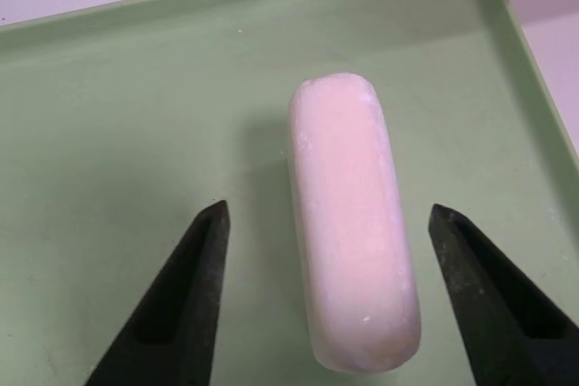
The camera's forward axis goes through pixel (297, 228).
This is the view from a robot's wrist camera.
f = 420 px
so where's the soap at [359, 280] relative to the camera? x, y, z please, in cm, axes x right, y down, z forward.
(1.6, 1.3, 10.7)
